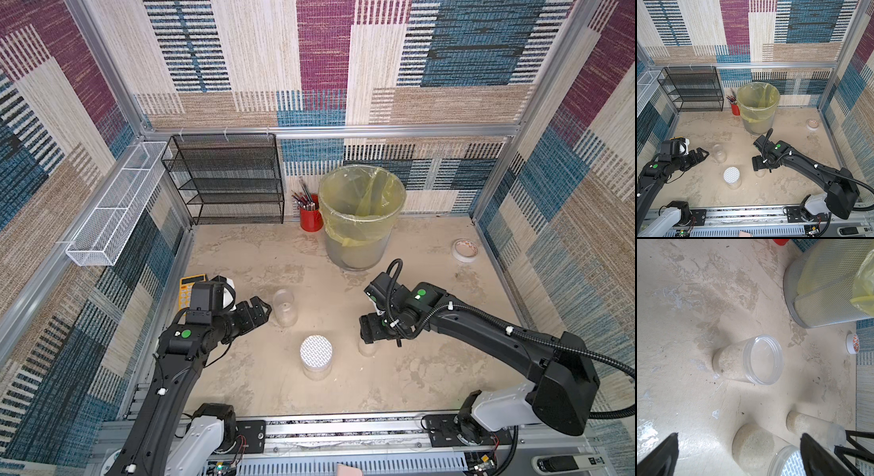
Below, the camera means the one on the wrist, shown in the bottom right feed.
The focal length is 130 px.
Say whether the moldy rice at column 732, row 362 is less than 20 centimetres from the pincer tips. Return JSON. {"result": true}
